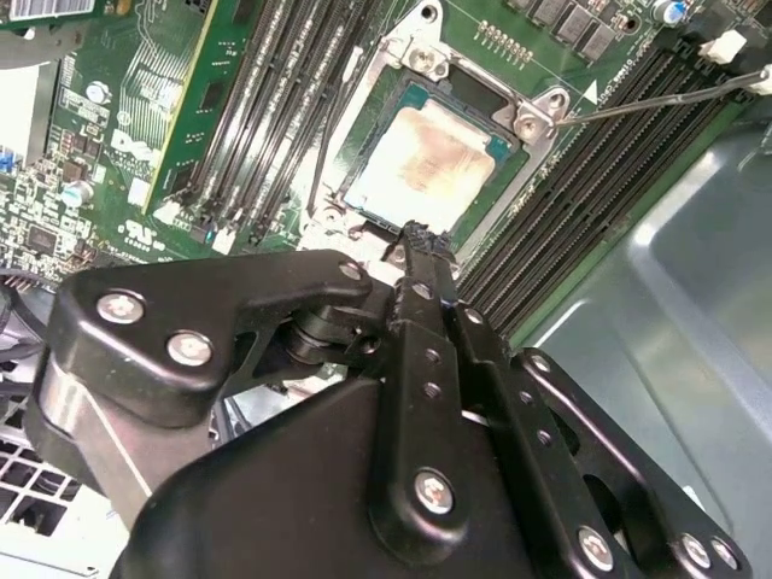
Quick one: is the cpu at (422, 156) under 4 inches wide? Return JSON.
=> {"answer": true}
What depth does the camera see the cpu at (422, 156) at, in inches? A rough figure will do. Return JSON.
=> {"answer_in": 7}
